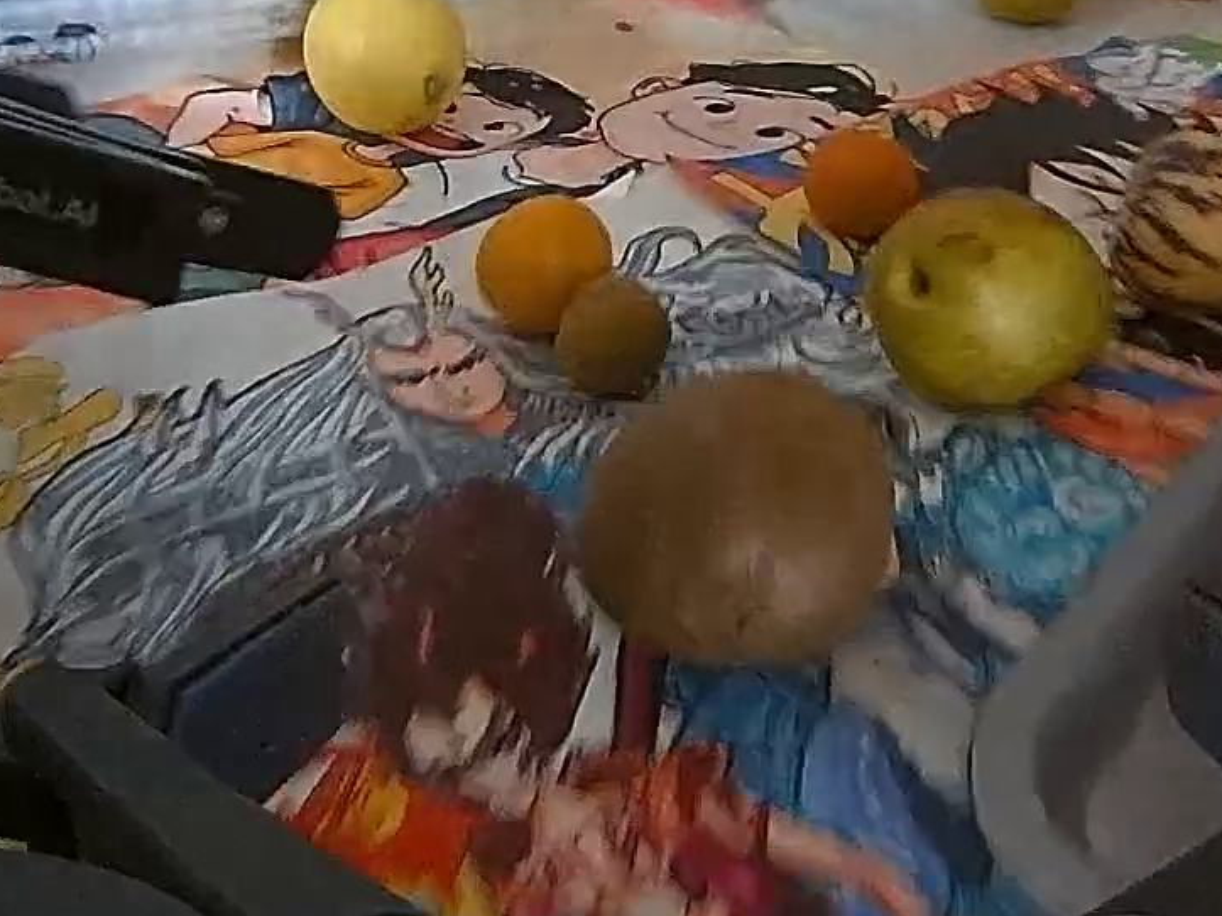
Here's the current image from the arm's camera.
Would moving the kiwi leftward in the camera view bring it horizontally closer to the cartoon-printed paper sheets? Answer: yes
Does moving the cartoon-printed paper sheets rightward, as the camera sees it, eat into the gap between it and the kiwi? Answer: yes
